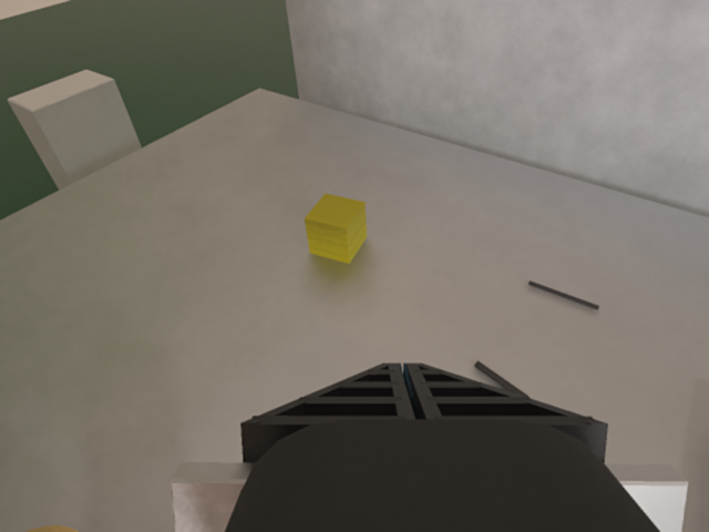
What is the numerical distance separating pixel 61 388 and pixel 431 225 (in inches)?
14.49

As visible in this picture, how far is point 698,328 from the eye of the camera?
1.266 ft

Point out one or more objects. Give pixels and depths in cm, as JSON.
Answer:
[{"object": "cube", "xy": [336, 227], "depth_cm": 44.0}]

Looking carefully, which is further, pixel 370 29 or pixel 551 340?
pixel 370 29

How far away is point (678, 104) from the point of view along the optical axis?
532 mm

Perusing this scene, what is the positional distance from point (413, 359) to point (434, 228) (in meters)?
0.17

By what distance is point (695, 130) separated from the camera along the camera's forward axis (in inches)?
21.14

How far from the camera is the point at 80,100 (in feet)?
4.80

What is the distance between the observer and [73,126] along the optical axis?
1476mm

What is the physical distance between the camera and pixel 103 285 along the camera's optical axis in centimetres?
46.3

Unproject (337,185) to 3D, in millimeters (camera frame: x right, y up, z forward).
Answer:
(-21, 96, 567)

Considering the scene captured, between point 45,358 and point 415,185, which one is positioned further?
point 415,185

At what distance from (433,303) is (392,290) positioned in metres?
0.04

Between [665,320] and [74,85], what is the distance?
169.4cm

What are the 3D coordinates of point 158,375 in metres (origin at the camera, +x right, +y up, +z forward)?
(-0.158, -0.088, 0.382)

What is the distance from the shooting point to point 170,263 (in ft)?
1.58

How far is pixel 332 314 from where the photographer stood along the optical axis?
16.50 inches
